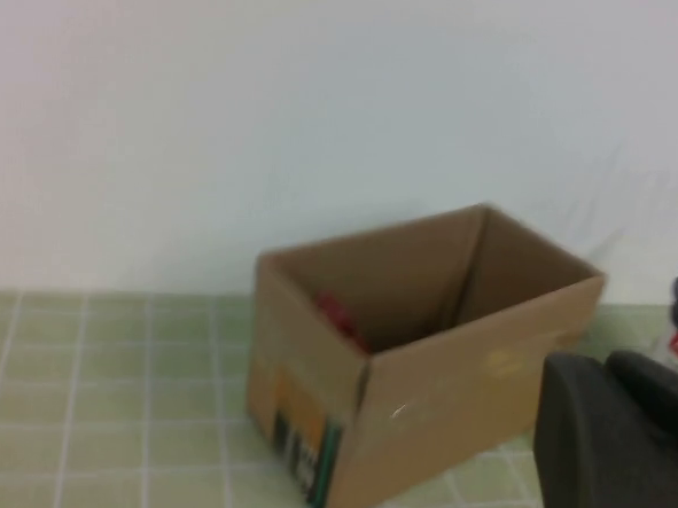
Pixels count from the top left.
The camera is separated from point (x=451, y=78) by 50.8 cm.
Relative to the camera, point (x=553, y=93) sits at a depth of 53.0 cm.
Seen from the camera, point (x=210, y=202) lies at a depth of 53.2 cm.
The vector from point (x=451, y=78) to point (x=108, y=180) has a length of 26.0 cm.
